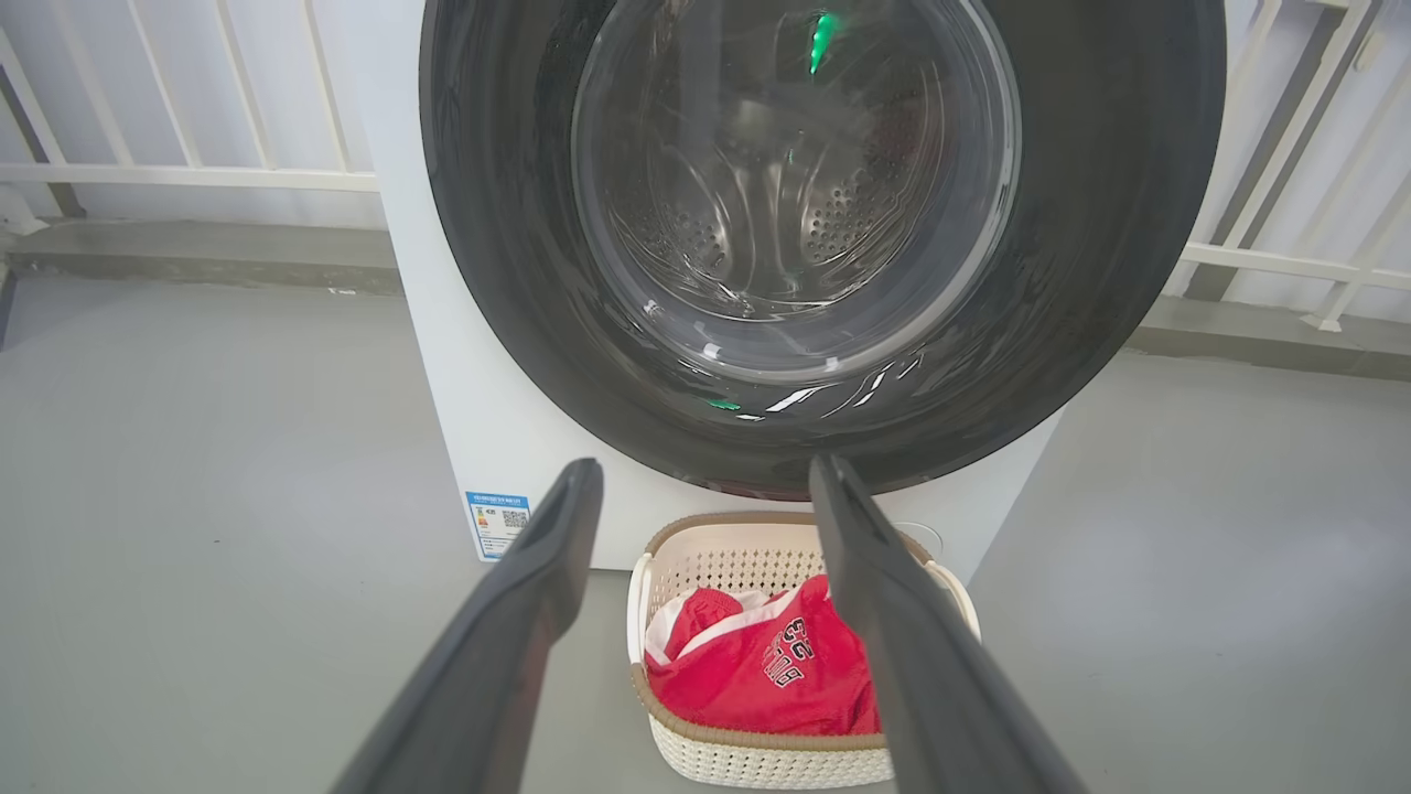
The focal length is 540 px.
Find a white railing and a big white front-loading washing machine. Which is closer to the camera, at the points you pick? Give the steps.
White railing: at (125, 172), depth ≈ 115.0 cm
Big white front-loading washing machine: at (790, 224), depth ≈ 46.4 cm
Comparison: 46.4 < 115.0
Closer to the camera: big white front-loading washing machine
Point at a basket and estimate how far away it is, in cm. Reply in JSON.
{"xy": [736, 553], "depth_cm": 58.9}
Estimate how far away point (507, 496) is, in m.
0.593
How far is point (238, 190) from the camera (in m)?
1.231
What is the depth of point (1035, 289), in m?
0.392
